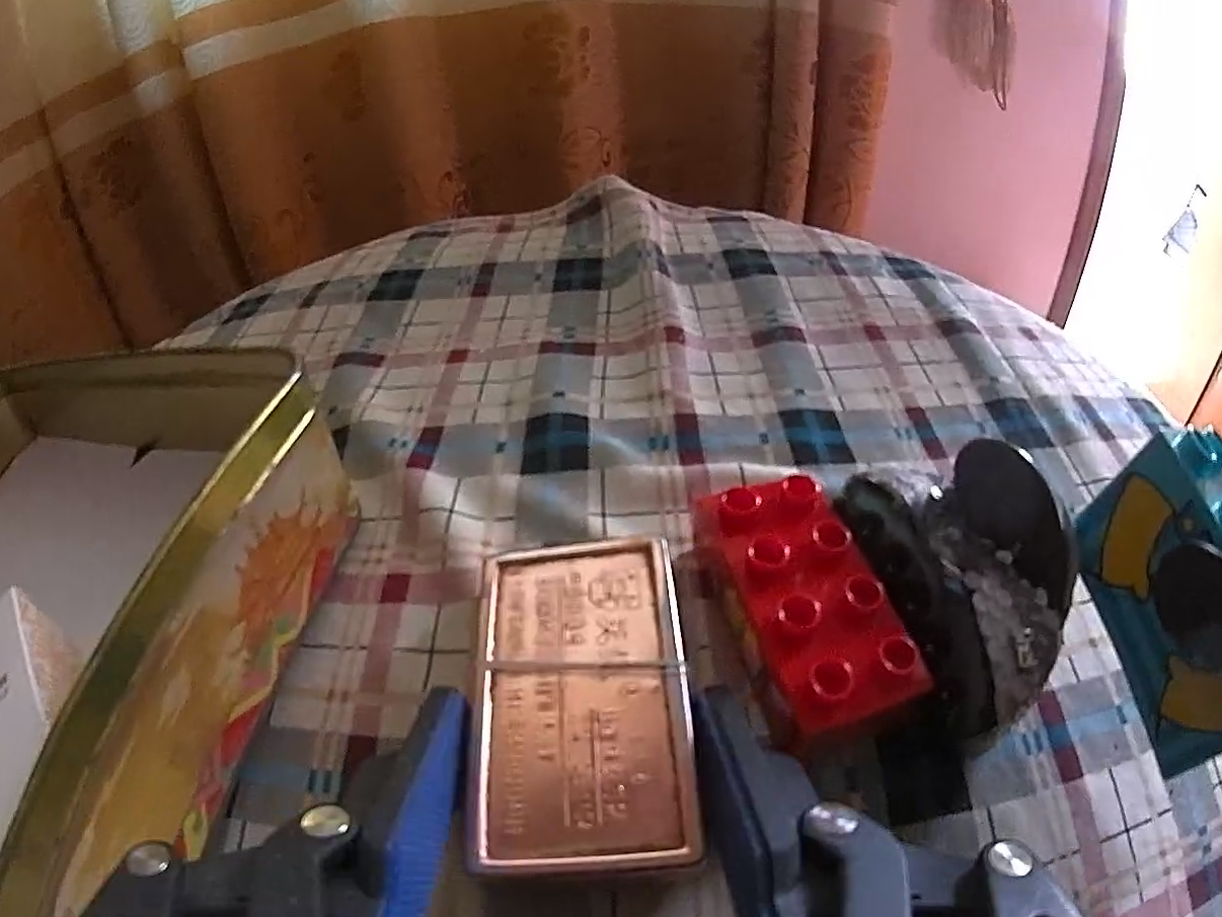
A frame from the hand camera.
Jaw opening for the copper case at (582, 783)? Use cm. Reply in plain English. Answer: About 4 centimetres.
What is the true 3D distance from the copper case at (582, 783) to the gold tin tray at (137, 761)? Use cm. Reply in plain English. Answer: Approximately 8 centimetres.
